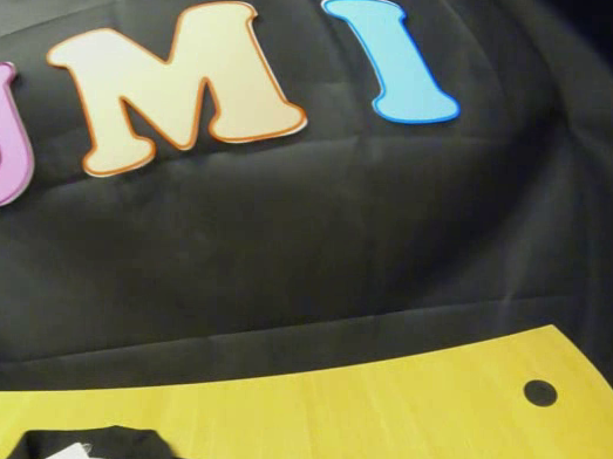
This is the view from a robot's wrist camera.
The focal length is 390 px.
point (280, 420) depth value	39.5 cm.
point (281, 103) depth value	58.2 cm.
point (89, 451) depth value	30.8 cm.
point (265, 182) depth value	60.4 cm.
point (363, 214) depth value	63.9 cm.
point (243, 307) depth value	64.5 cm.
